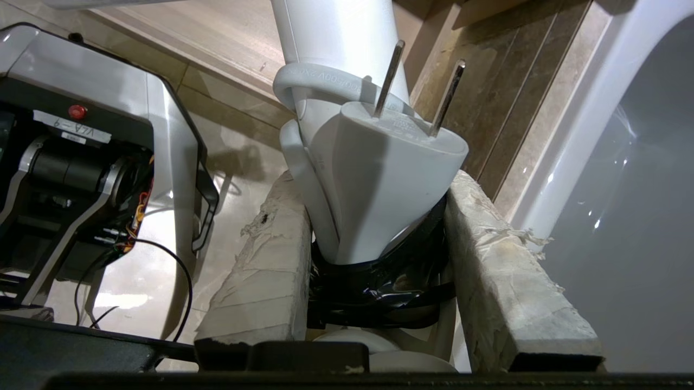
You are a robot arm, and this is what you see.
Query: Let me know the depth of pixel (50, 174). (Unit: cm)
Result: 55.5 cm
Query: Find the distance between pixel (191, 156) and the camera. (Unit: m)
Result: 0.626 m
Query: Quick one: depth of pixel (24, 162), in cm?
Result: 54.3 cm
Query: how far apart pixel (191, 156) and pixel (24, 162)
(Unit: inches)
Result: 9.5 in
